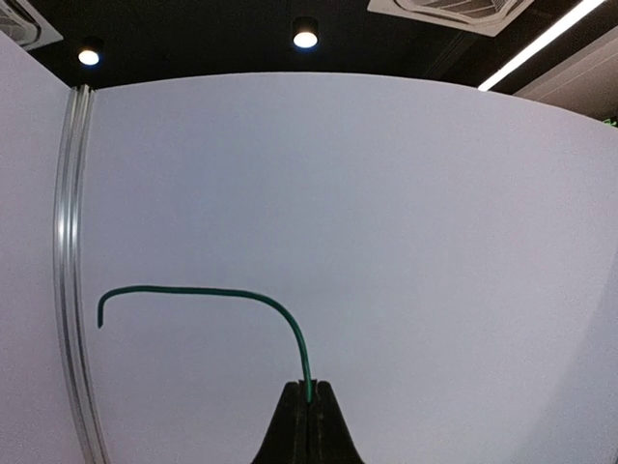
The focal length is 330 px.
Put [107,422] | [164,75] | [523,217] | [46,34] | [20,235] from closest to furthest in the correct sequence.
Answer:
[20,235], [107,422], [523,217], [46,34], [164,75]

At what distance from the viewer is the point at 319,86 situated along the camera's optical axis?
1.446ft

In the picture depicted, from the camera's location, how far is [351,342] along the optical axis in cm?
42.8

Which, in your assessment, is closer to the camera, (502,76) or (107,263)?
(107,263)

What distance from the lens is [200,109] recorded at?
0.43m

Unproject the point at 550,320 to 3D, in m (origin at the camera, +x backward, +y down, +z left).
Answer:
(-0.457, 0.164, -0.434)

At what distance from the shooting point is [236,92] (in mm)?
431

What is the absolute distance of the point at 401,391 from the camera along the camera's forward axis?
1.407 feet

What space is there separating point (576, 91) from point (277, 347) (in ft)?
10.52

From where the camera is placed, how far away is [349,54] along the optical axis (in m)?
3.23

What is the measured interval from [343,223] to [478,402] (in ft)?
1.22

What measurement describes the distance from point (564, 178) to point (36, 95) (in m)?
0.86

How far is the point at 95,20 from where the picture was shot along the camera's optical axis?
226.5cm

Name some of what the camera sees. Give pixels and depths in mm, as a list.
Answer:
- dark ceiling [193, 30]: 2733 mm

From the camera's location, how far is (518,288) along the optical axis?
1.487 ft

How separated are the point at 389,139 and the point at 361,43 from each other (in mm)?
3175

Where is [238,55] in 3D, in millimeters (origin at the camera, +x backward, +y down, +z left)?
(-3234, -1889, 747)

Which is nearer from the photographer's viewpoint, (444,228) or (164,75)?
(444,228)
